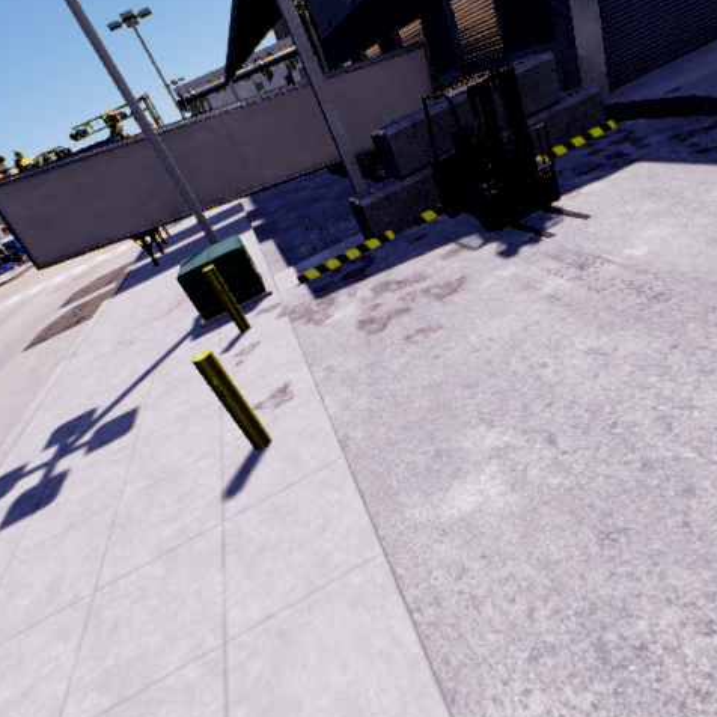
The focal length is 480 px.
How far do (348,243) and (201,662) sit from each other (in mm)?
9553

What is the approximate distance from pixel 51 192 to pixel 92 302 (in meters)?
4.09

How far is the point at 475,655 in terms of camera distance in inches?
106

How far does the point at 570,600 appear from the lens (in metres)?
2.72

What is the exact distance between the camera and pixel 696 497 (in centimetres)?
289

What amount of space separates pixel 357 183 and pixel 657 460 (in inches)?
359

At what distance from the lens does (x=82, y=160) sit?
16.5 metres

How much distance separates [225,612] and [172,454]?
277 centimetres

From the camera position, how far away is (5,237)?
77.6 metres

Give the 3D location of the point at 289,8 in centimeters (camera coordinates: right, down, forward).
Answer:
(-124, -651, 936)

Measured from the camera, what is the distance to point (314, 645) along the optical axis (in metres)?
3.05

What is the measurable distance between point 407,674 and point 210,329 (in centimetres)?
784

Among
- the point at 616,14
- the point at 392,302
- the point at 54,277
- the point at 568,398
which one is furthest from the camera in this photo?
the point at 54,277

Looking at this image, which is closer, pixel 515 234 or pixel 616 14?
pixel 515 234

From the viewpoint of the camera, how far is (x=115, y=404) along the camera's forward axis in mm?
8160

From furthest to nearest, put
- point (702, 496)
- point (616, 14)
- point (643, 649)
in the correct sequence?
1. point (616, 14)
2. point (702, 496)
3. point (643, 649)

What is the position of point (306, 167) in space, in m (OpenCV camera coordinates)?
(-1.83, -6.95, 18.13)

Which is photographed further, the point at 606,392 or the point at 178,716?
the point at 606,392

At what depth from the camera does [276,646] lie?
3155 millimetres

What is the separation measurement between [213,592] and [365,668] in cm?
155

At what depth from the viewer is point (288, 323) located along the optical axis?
8047 millimetres

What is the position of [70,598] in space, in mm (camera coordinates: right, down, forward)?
(-2578, 2172, 4480)

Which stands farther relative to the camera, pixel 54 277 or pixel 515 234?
pixel 54 277
